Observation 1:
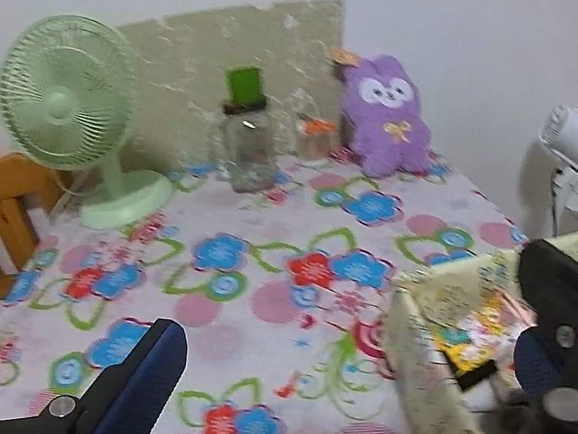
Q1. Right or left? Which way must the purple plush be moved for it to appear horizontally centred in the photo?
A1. left

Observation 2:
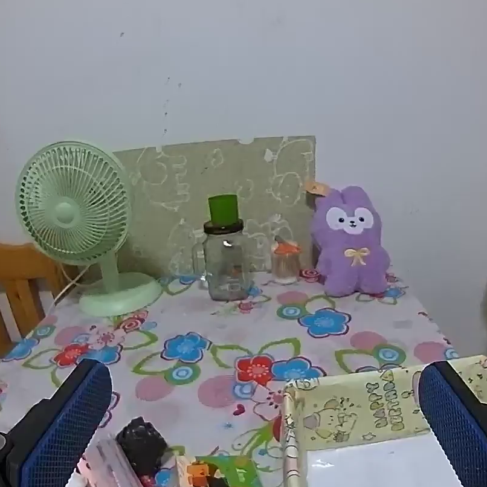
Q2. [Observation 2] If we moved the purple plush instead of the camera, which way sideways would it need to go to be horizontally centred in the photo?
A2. left

